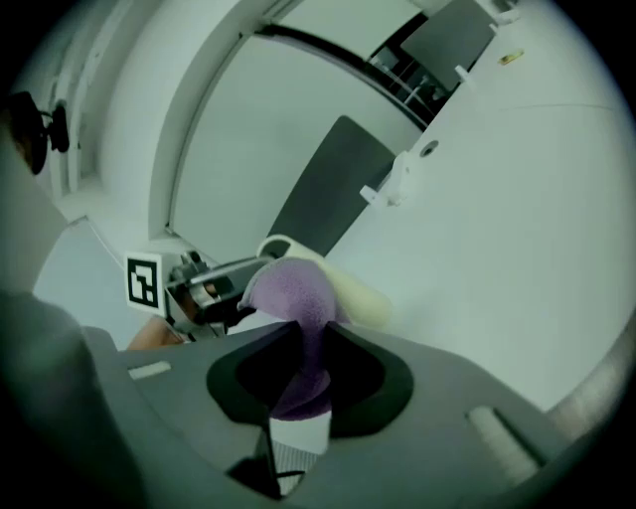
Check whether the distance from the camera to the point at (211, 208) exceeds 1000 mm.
no
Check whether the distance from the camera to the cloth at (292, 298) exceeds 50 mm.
yes
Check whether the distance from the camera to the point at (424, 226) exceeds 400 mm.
no
